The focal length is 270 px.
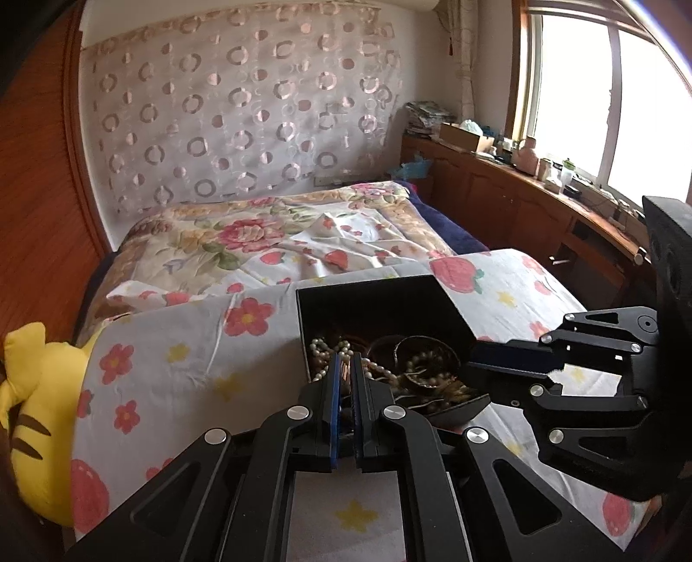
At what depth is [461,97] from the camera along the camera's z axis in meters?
1.49

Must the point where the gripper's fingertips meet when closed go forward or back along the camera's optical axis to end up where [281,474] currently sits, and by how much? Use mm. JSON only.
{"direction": "back", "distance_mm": 77}

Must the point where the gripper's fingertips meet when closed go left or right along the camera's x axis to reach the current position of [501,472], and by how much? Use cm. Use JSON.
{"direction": "right", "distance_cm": 4.4}

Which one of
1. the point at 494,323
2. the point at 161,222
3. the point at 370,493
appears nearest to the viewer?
the point at 370,493

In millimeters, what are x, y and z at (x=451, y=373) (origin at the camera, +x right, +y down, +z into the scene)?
(84, 64, 194)

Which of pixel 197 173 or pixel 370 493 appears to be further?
pixel 197 173

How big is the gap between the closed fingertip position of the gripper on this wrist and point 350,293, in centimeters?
10.4

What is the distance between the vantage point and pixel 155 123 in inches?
45.56

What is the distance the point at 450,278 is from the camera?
33.4 centimetres

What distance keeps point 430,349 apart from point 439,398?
5.9cm

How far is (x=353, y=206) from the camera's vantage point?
3.828ft

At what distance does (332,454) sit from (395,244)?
845 mm

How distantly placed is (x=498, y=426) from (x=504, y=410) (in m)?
0.02

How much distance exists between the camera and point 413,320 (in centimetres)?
25.5

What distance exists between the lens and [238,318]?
0.27 meters

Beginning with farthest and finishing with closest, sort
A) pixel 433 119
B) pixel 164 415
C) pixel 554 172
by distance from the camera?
pixel 433 119 → pixel 554 172 → pixel 164 415

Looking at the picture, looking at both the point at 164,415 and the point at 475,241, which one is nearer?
the point at 164,415

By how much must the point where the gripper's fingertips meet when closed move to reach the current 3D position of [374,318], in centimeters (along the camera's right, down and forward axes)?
(2.7, -1.1, 11.7)

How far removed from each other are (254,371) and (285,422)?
16.3 cm

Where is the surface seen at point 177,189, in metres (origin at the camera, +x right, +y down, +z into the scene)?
(-1.216, -0.757, 1.536)

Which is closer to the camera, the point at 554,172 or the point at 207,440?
the point at 207,440

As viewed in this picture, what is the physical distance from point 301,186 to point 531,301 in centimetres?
193.2

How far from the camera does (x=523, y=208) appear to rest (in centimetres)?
114.3

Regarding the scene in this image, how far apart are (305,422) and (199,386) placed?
180 mm

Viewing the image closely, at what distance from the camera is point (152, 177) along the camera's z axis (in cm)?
138.8

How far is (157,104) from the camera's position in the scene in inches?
42.49

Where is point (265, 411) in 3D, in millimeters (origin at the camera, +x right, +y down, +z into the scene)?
(-65, 95, 193)
